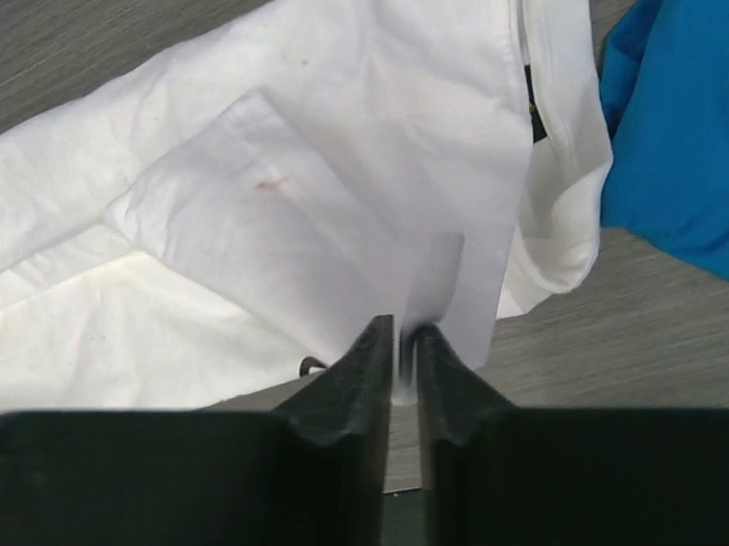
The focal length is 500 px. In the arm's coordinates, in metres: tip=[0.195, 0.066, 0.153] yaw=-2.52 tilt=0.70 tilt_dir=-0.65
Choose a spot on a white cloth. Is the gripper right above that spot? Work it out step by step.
White cloth: pixel (386, 68)
Where the gripper would land: (402, 332)
Error right in the picture ≈ -0.044 m
Error up in the picture ≈ 0.099 m
Picture right, in the arm's axes = (cos(yaw), sin(yaw)) = (cos(-2.52), sin(-2.52)) = (-0.813, -0.582)
Picture up, in the arm's axes = (-sin(yaw), cos(yaw)) = (0.582, -0.813)
Move = error right * picture right + error up * picture up = -0.044 * (-0.813, -0.582) + 0.099 * (0.582, -0.813) = (0.093, -0.055) m
New position = tip + move = (0.195, 0.066) + (0.093, -0.055) = (0.288, 0.011) m
Distance to move = sqrt(0.093^2 + (-0.055)^2) = 0.108 m
Lined up (within 0.02 m)? 0.108 >= 0.02, so no
